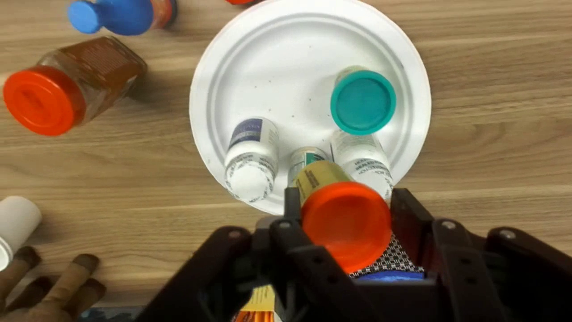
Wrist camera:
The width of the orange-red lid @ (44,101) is five centimetres.
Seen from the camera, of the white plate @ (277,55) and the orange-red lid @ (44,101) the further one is the white plate.
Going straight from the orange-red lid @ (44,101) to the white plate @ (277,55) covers eighteen centimetres.
